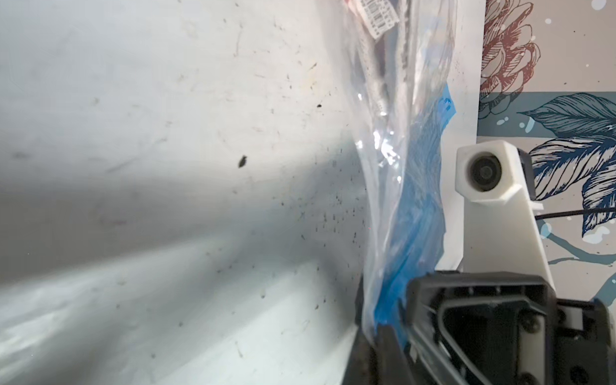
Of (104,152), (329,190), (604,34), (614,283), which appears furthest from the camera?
(614,283)

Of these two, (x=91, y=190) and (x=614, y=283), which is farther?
(x=614, y=283)

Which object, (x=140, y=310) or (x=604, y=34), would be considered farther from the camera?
(x=604, y=34)

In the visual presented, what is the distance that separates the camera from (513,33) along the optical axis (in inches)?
22.82

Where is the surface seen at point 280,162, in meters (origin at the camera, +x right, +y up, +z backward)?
(-0.009, 0.011, -0.127)

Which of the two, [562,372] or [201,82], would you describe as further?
[562,372]

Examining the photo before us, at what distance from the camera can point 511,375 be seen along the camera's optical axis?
5.21 inches

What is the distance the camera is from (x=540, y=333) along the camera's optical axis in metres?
0.133

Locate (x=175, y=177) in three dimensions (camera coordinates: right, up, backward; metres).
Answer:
(-0.033, 0.004, -0.096)

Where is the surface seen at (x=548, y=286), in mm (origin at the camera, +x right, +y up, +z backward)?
(108, -40, -139)

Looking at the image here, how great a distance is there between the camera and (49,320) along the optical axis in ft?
0.267

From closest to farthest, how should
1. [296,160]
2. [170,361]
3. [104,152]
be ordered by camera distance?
[104,152]
[170,361]
[296,160]

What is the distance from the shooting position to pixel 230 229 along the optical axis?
0.115 m

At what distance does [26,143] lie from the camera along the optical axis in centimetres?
7.1

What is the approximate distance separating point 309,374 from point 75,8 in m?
0.159

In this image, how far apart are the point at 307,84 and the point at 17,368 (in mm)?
102

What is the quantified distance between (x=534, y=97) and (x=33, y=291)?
721 millimetres

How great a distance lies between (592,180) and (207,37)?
0.693 meters

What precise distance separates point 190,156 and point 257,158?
2.5cm

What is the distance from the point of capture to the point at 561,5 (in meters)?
0.522

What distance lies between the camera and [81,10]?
71 millimetres

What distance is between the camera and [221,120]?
0.102m

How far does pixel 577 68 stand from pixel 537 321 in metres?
0.611
